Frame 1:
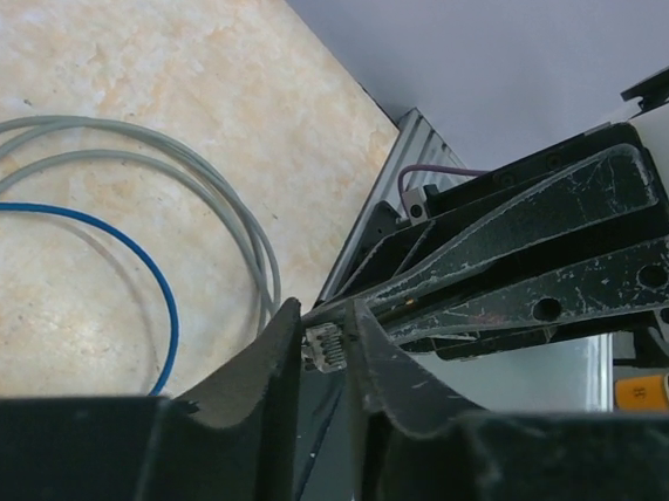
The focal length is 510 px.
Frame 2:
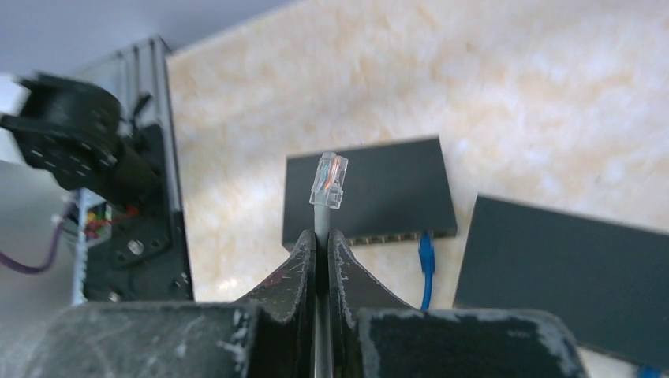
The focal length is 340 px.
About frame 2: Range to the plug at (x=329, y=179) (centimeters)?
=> ~13.9 cm
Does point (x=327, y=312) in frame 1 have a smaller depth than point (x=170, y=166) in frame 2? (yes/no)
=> Yes
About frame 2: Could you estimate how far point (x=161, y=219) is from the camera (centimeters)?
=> ~38.1 cm
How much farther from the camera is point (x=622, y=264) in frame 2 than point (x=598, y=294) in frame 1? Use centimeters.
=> 8.5 cm
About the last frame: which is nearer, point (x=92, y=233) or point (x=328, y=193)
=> Point (x=328, y=193)
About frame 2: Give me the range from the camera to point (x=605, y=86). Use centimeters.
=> ~35.3 cm
